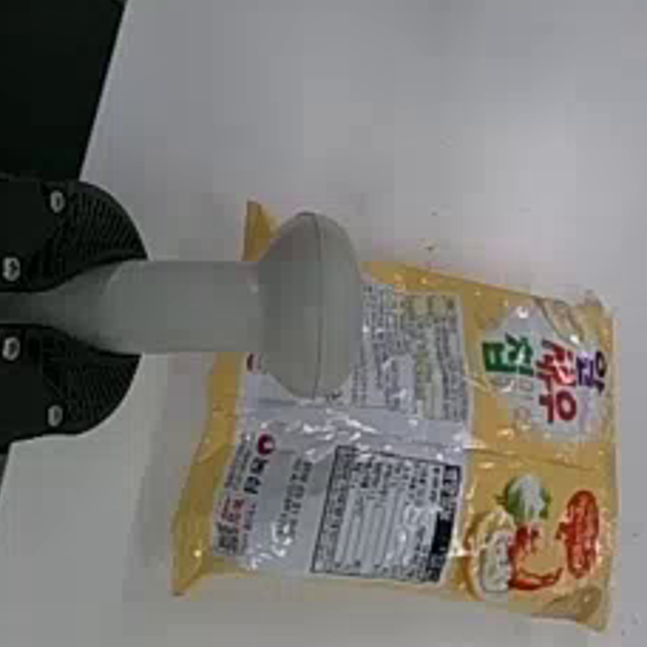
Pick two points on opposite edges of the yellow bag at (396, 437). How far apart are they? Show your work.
True span ≈ 21.5 cm
Endpoints: (209, 421), (613, 457)
Span in the image = √((613 - 209)² + (457 - 421)²) = 406 px
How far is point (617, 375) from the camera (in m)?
0.426
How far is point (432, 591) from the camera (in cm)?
29.6
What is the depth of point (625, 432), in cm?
42.0
